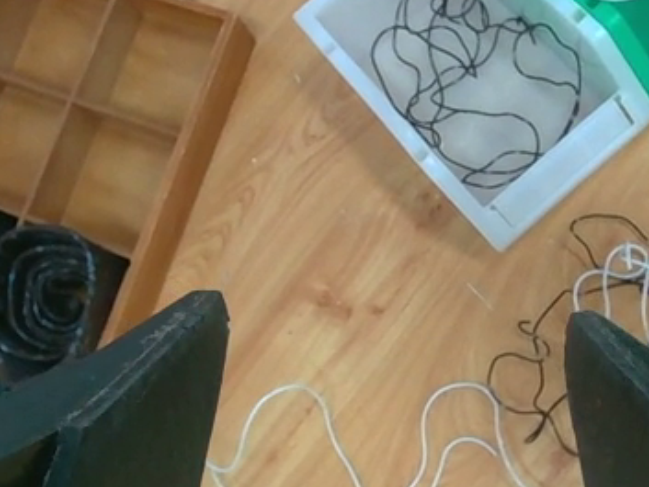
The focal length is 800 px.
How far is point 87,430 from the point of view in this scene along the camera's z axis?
88 mm

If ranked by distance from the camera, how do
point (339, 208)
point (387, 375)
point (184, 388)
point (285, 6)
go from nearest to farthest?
point (184, 388) < point (387, 375) < point (339, 208) < point (285, 6)

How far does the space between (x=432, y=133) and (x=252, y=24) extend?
17.0 cm

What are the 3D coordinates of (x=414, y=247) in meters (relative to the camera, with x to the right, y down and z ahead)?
(0.058, 0.002, 0.501)

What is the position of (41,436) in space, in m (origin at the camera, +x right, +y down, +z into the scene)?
(-0.028, 0.019, 0.083)

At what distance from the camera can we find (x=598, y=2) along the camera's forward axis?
408mm

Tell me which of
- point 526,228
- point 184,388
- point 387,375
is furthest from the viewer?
point 387,375

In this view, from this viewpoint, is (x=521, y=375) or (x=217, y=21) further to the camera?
(x=217, y=21)

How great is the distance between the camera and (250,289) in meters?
0.539

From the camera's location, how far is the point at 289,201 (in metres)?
0.541

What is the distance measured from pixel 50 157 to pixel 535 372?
1.130ft

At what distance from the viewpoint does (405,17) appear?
1.696 feet

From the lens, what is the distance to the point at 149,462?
0.362 ft

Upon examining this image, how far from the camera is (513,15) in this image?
50.1cm

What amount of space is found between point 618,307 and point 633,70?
0.135 m

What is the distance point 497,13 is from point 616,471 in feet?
1.451

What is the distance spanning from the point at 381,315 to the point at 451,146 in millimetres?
116

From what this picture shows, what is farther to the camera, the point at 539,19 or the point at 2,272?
the point at 2,272

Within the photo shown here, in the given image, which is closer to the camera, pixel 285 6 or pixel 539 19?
pixel 539 19

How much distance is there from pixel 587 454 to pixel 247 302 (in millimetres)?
423

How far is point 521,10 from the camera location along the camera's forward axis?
485 millimetres

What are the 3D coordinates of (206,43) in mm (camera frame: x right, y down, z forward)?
(-83, -144, 573)

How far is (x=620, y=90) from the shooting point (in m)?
0.420
